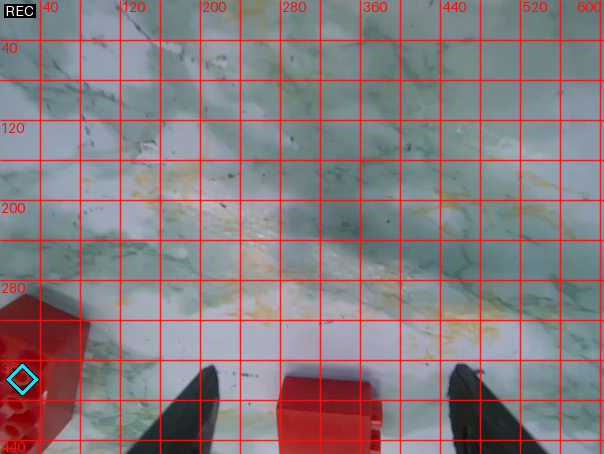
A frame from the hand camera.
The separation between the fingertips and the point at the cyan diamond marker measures 4.9 in.
